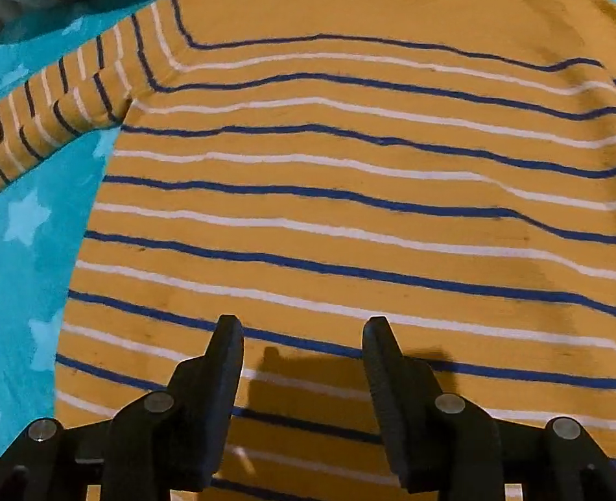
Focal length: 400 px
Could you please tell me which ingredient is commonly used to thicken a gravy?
Flour or cornstarch.
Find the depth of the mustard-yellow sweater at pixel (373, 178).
~8.4 inches.
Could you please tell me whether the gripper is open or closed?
It is open.
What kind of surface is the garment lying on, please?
A blue surface with a star pattern.
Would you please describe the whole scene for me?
A mustard-yellow, long-sleeved garment with navy and pale stripes is spread out and fills most of the view. Beneath it is a blue surface with lighter star shapes, visible on the left. Two black gripper fingers reach in from the bottom and cast shadows on the fabric.
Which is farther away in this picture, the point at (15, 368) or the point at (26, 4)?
The point at (26, 4).
